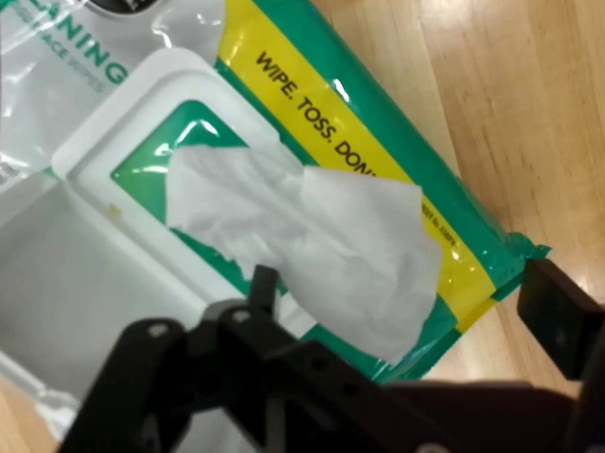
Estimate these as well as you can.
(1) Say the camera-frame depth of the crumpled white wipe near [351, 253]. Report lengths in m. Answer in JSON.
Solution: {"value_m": 0.161}
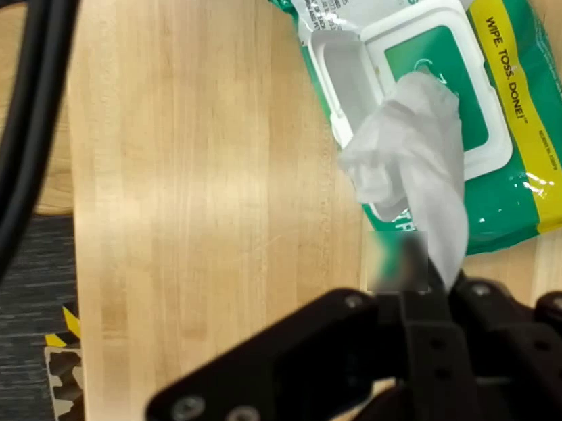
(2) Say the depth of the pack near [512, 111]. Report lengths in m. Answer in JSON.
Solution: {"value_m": 0.301}
